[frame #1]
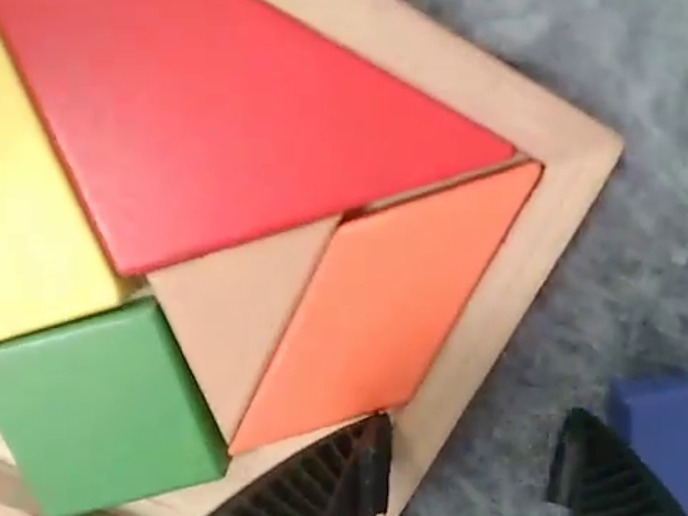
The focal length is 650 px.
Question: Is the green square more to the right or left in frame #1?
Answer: Left.

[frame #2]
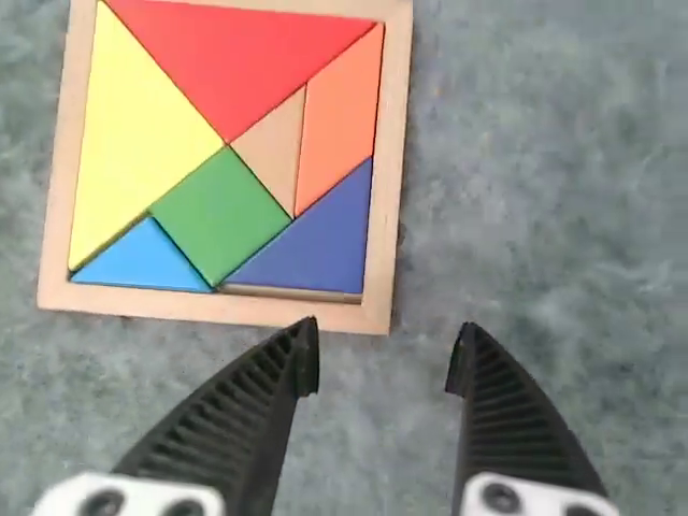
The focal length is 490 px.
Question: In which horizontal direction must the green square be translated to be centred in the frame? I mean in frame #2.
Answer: Right.

